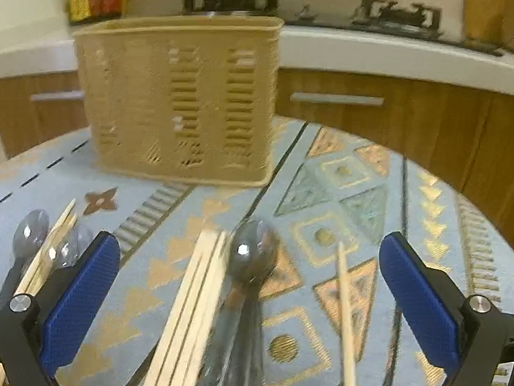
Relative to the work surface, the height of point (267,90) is 9.4 centimeters.
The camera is 17.9 centimeters above the work surface.
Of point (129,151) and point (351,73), point (129,151) is lower.
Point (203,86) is 9.6 centimeters above the work surface.
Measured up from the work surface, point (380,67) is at 7.2 centimeters.
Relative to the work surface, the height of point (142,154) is 2.6 centimeters.
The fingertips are 8.2 centimeters off the work surface.
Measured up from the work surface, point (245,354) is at 0.0 centimeters.
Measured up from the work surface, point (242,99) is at 8.5 centimeters.
